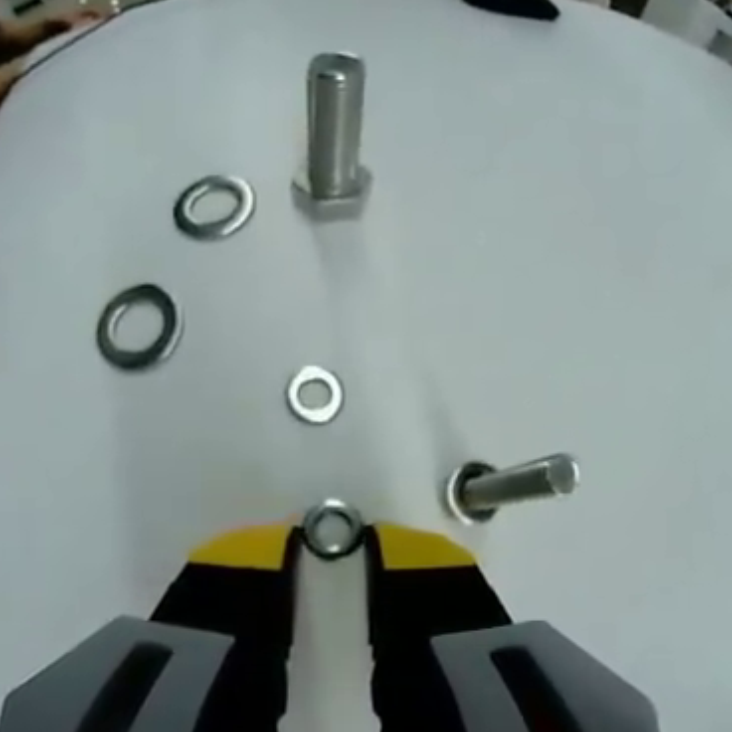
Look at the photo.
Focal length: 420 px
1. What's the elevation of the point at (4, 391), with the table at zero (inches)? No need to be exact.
0 inches
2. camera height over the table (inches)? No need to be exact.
5 inches
